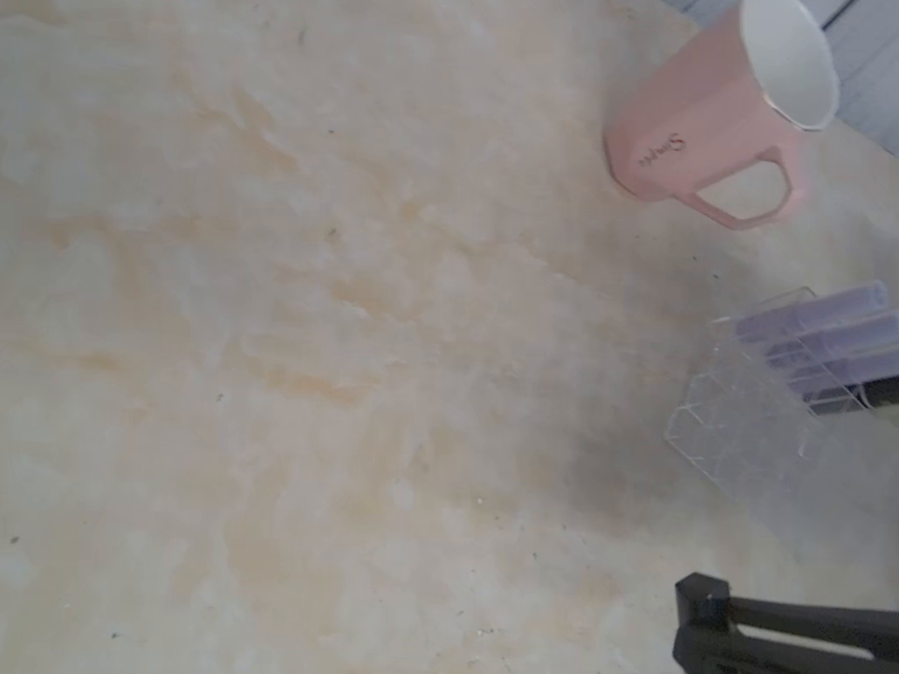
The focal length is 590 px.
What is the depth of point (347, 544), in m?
0.285
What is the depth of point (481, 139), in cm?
36.5
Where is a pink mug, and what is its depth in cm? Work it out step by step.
Position in the image: (727, 107)
Endpoints: (675, 54), (804, 196)
Size in the image = √((804 − 675)² + (196 − 54)²) = 192 px
True size ≈ 10.8 cm
Depth = focal length × true size ÷ size in the image = 590 × 10.8 ÷ 192 = 33.2 cm
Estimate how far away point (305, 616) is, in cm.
27.0
